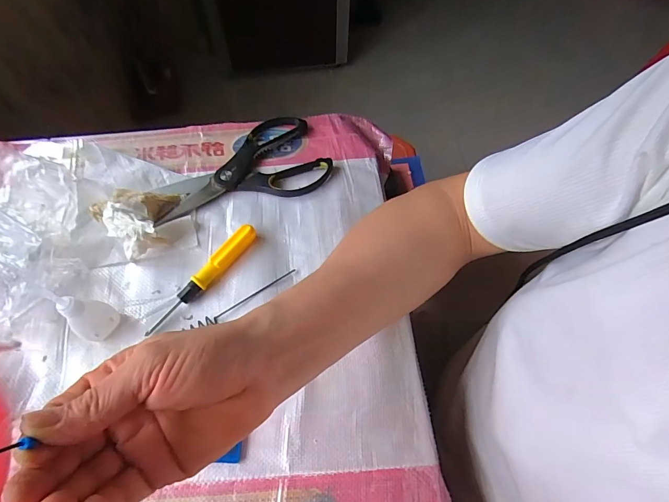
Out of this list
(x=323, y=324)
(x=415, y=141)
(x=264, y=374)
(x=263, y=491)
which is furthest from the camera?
(x=415, y=141)

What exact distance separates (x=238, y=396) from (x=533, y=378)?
0.209 meters

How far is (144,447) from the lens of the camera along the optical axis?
0.188 m

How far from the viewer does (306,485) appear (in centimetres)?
28.0

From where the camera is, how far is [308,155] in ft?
1.470

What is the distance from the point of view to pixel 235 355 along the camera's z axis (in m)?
0.198

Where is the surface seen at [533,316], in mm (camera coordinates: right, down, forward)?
(143, 48, 277)

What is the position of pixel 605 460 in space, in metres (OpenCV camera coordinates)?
(0.152, 0.119, 0.216)

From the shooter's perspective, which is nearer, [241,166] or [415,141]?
[241,166]

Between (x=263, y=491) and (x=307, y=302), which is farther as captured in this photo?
(x=263, y=491)

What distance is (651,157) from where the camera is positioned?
215 millimetres

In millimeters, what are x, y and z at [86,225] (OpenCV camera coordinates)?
(-276, -28, 393)

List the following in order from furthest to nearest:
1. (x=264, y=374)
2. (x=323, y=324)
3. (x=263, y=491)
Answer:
1. (x=263, y=491)
2. (x=323, y=324)
3. (x=264, y=374)

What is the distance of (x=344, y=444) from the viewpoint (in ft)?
0.970

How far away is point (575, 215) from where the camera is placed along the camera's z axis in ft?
0.853

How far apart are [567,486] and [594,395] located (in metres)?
0.060

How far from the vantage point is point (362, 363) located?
0.326 metres

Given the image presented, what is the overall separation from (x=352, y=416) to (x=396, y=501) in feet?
0.223

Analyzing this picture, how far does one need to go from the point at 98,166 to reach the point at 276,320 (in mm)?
361

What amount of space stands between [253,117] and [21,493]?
240.9 cm

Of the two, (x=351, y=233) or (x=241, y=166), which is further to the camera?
(x=241, y=166)

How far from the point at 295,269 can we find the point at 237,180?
0.429 ft

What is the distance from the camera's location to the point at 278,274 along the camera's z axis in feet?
1.216
